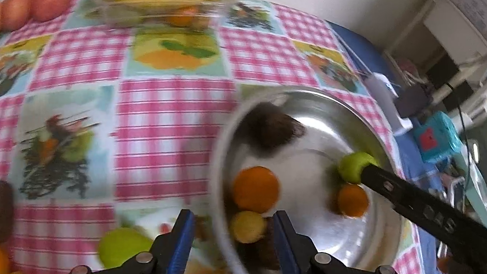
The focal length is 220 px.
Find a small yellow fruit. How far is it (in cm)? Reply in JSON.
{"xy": [247, 227], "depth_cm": 15.9}
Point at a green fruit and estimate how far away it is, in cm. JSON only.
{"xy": [122, 246], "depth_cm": 12.7}
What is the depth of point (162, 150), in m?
0.196
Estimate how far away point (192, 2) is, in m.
0.224
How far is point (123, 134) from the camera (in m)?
0.190
